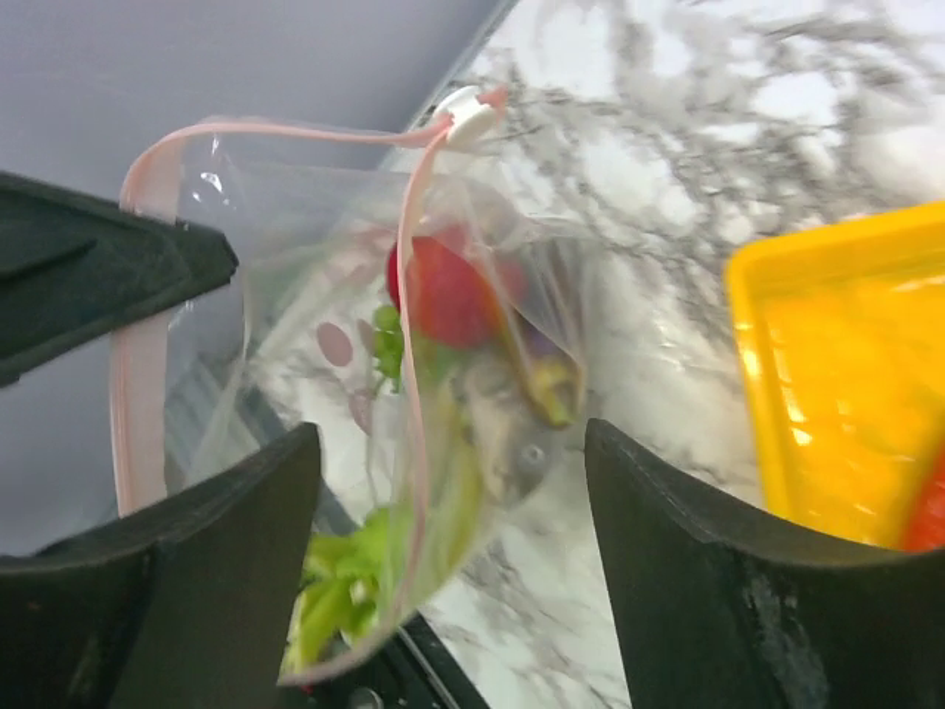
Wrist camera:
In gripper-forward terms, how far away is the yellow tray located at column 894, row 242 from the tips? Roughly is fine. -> about 16 cm
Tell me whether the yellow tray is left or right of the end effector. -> right
